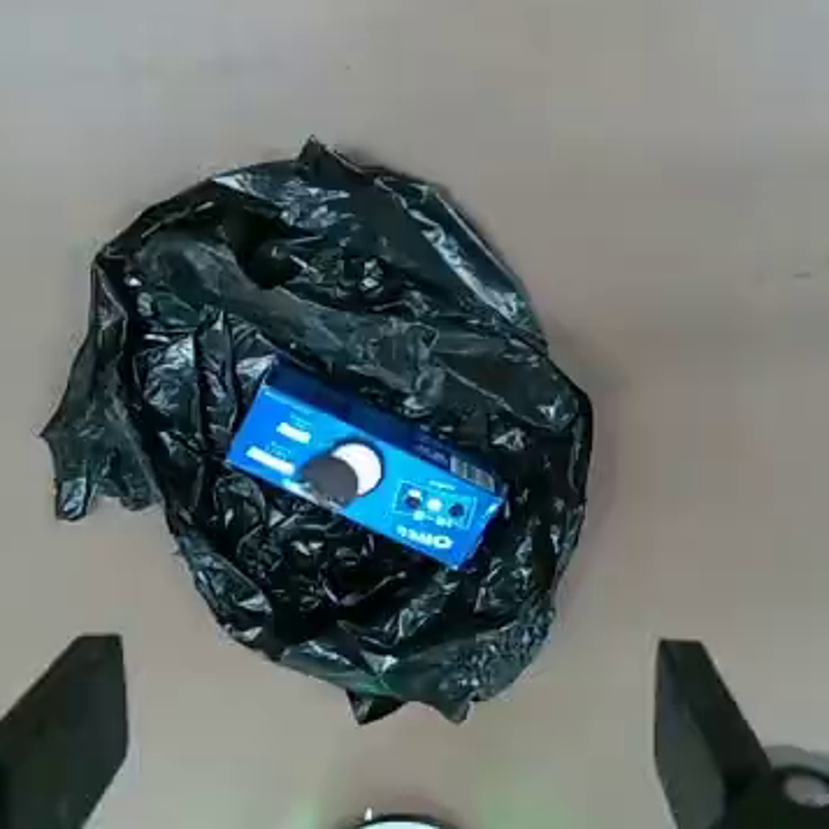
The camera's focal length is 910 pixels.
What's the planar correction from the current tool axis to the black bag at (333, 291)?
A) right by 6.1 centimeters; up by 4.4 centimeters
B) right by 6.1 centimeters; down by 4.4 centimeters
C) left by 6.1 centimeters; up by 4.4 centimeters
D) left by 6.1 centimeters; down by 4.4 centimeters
C
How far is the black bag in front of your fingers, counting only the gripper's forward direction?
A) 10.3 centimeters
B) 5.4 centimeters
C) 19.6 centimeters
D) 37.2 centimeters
D
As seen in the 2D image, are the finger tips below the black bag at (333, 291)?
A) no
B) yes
B
